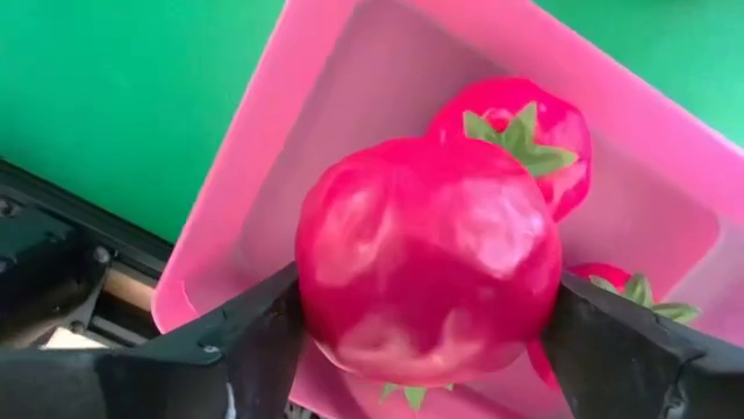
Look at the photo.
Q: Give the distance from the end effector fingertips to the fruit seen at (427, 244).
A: Something like 36 millimeters.
